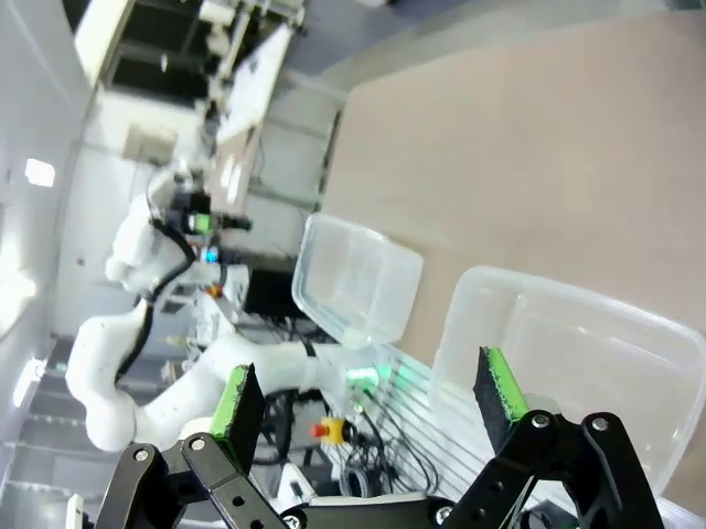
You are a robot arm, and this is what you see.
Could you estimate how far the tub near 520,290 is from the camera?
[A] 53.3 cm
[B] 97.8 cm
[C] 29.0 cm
A
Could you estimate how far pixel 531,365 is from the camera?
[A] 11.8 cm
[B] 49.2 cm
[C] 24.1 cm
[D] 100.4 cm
B
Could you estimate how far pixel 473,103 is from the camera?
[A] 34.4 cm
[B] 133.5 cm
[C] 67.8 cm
C
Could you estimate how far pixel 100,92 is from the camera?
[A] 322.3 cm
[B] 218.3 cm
A
